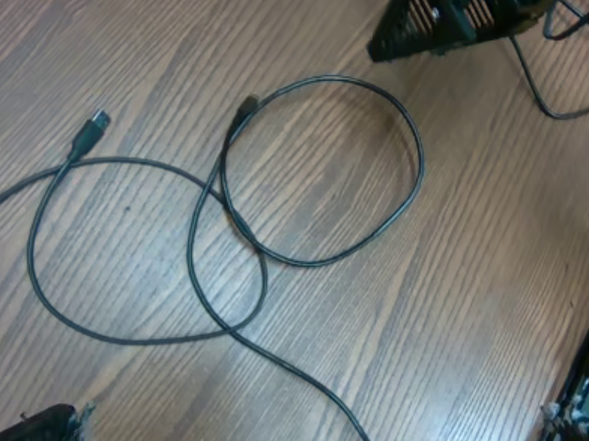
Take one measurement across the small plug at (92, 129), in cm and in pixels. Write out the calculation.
Real size ~ 5.0 cm
Opposite edges: (69, 160), (106, 113)
Size in pixels = sqrt((106 - 69)**2 + (160 - 113)**2) = 60 px
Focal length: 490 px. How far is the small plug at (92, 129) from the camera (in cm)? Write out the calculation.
Depth = focal length * real size / size in pixels = 490 * 5.0 / 60 = 40.8 cm
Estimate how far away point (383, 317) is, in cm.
44.9
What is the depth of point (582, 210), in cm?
52.1
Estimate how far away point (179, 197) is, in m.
0.419
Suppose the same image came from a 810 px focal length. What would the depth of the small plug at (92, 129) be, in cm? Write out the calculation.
Depth = focal length * real size / size in pixels = 810 * 5.0 / 60 = 67.5 cm
